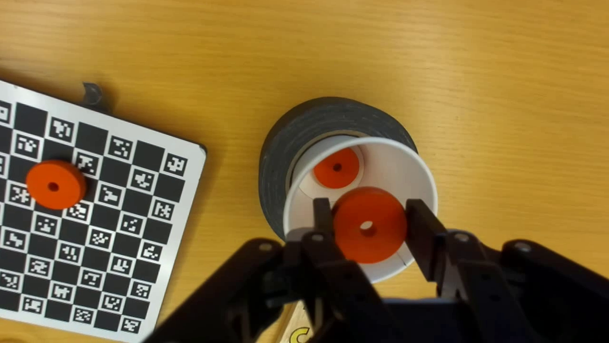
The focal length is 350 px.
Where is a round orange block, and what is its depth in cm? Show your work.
Position in the image: (376, 246)
Opposite edges: (369, 186), (369, 263)
Size in the image = 263 − 186 = 77 px
Real size ≈ 3.7 cm
Distance = focal length × real size ÷ size in the image = 350 × 3.7 ÷ 77 = 16.8 cm
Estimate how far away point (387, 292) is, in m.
0.342
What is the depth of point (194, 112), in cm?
27.2
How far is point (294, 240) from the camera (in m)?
0.139
